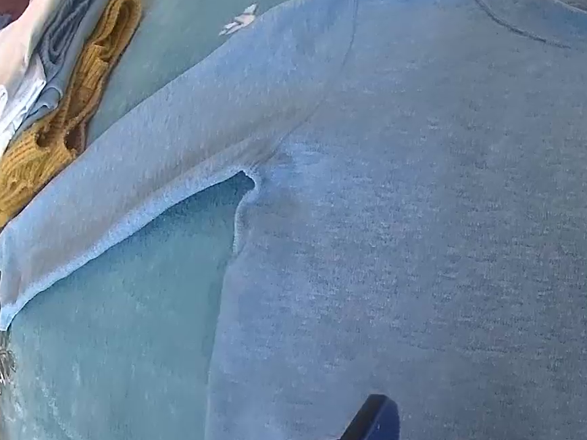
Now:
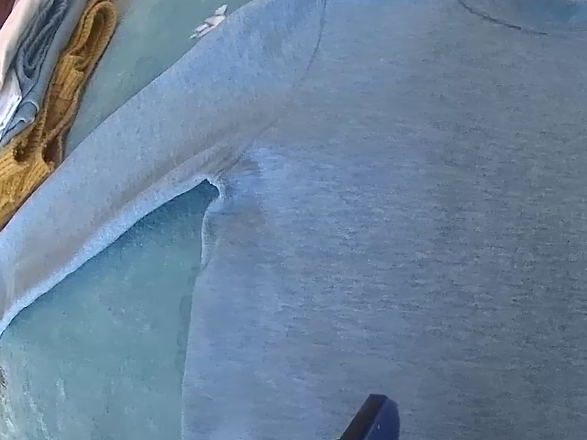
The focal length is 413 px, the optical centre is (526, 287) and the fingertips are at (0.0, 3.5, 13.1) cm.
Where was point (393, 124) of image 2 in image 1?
[425, 124]
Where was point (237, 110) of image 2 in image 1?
[270, 105]
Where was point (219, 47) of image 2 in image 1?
[251, 44]
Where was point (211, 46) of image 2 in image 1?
[242, 43]
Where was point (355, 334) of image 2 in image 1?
[387, 323]
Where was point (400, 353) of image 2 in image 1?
[431, 341]
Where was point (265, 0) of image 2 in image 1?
[298, 1]
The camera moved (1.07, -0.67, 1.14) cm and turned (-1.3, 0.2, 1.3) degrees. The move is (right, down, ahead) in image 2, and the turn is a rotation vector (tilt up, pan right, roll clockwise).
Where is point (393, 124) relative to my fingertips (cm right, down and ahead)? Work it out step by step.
Same point in image 1: (425, 124)
Lens distortion: too large to triangulate
Depth by eye ≈ 18.1 cm
Right of the camera ≈ -6.4 cm
Down from the camera ≈ -7.9 cm
Offset = (right, down, depth) − fingertips = (-6.4, -7.9, 18.1) − (0.0, 3.5, 13.1) = (-6.4, -11.4, 5.0) cm
Between the fingers? no
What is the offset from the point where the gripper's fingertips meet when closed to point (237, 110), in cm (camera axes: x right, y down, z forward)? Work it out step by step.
Same point in image 1: (270, 105)
Lens distortion: too large to triangulate
Depth by eye ≈ 17.1 cm
Right of the camera ≈ -16.0 cm
Down from the camera ≈ -9.8 cm
Offset = (right, down, depth) − fingertips = (-16.0, -9.8, 17.1) − (0.0, 3.5, 13.1) = (-16.0, -13.3, 4.0) cm
Between the fingers? no
